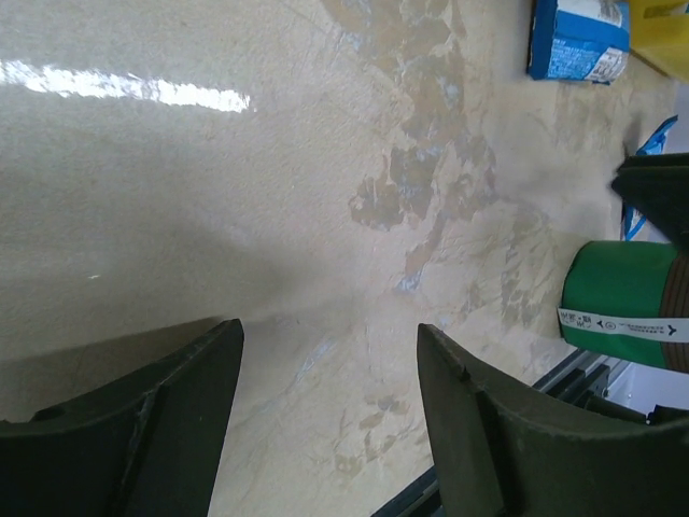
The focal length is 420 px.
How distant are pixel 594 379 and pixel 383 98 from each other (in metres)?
0.48

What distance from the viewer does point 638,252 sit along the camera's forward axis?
1.216 ft

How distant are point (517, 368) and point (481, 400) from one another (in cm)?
30.6

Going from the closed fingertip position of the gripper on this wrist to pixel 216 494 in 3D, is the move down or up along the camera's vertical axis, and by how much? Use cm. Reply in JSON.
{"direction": "down", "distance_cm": 6.8}

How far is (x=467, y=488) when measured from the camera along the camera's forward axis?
87 millimetres

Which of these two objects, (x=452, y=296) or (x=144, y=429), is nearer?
(x=144, y=429)

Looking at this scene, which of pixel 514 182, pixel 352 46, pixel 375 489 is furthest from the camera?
pixel 514 182

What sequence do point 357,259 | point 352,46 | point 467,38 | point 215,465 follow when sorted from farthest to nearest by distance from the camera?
point 467,38 > point 357,259 > point 352,46 > point 215,465

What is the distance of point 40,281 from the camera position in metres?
0.11

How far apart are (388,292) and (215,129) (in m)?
0.12

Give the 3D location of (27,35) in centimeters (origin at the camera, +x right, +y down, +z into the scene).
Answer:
(-7.8, -5.5, 10.0)

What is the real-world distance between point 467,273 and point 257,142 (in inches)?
6.56

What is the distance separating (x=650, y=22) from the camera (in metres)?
0.34

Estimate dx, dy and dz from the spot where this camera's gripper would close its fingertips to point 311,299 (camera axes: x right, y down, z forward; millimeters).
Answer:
(-9, -8, 31)

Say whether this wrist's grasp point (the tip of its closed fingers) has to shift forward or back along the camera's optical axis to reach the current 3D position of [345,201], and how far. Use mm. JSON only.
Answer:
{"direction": "forward", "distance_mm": 33}

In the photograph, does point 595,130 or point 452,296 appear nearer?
point 452,296

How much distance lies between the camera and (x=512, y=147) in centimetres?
27.4

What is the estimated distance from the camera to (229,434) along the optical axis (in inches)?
6.46

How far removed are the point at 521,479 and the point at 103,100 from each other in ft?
0.43

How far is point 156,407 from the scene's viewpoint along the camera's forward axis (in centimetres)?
8.2

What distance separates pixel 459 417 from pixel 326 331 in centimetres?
10.3

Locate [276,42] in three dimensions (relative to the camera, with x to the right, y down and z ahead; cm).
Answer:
(-2.6, -7.6, 14.5)

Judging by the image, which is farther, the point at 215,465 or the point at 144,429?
the point at 215,465

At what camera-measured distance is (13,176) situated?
0.339 feet

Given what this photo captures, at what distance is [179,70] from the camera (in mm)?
125

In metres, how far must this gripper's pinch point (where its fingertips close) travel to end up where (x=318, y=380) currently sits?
0.05

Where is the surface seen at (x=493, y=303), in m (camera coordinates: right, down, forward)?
(0.102, 0.030, 0.300)
